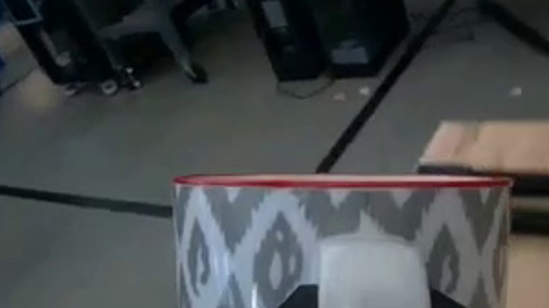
Which sits closer to the camera, point [144, 294] or point [92, 248], in this frame? Point [144, 294]
Given point [50, 219] and point [494, 266], return the one closer to the camera. Point [494, 266]
Along the viewing direction, how far away is point [89, 202]? (in feet) Write numbers in words. Nine feet
Estimate the real-world distance between point [89, 202] and point [144, 294]. (in feet) Write numbers in words. Three feet
how far away is point [230, 147] from the camera in this shot
(in feet) Write numbers in words. Nine feet
Compute the norm of the vector from point [50, 219] to point [230, 147]. (in feet) Write numbers in words. Three feet
In the actual world, point [92, 248] is how far from point [494, 266]? (in feet) Write numbers in words. Eight feet
Check whether the distance from the camera to point [496, 288] exceeds 0.2 feet. Yes
